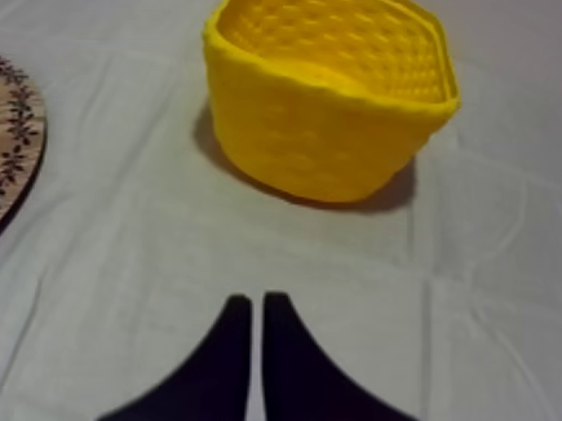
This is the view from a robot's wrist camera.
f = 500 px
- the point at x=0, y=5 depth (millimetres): 479
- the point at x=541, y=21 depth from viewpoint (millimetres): 563
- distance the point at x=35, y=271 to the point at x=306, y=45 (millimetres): 339
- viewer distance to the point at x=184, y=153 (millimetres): 380
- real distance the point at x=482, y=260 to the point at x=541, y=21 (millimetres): 390
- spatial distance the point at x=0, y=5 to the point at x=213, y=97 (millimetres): 347
